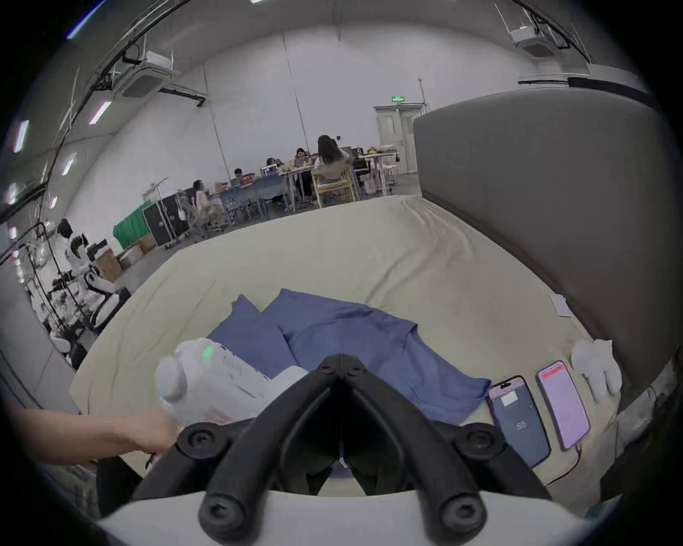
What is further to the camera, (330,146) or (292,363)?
(330,146)

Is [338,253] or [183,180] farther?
[183,180]

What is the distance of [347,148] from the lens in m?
3.290

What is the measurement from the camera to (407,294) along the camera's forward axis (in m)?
0.473

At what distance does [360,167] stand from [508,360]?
15.422 ft

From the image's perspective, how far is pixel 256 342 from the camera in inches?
16.27

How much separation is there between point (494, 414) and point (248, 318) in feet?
1.832

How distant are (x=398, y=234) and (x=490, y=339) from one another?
52.6 centimetres

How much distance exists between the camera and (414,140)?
3.385 feet

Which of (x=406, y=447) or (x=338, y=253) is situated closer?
(x=406, y=447)

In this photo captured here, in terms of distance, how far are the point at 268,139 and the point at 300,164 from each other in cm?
214.3

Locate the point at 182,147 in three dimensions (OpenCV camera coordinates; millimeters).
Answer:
(-5148, -4073, 4355)

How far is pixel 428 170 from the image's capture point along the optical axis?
100.6cm

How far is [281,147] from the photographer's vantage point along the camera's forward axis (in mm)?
4876

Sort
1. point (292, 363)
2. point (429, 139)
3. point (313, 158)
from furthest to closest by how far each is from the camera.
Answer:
point (313, 158), point (429, 139), point (292, 363)

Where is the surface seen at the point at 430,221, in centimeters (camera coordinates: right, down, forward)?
(38.5, -22.6, 80.6)

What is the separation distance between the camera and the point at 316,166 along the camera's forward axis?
8.723 ft

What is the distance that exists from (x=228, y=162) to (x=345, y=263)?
6397 millimetres

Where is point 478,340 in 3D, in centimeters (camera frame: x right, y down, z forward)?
(26.2, 12.8, 31.6)

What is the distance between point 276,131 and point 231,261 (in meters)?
5.593

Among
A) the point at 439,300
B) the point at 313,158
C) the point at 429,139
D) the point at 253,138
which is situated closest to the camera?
the point at 439,300

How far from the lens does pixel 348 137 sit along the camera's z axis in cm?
485.7

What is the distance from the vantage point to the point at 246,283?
2.169ft
